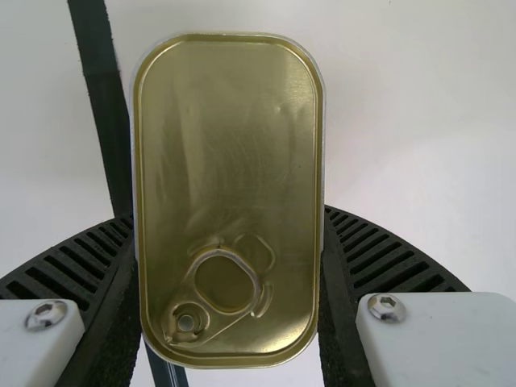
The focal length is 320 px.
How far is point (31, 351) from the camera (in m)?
0.06
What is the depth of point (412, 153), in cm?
18.5
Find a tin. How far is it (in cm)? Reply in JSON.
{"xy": [230, 144], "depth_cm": 8.8}
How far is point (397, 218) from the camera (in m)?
0.18
